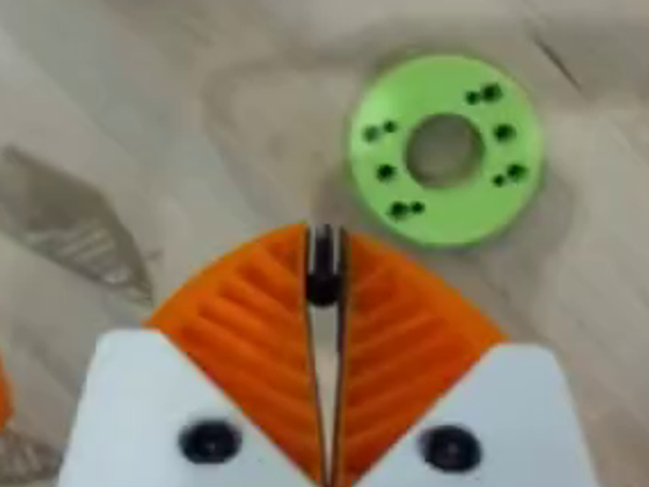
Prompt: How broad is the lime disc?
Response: 3.5 inches

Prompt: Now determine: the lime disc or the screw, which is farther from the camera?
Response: the lime disc

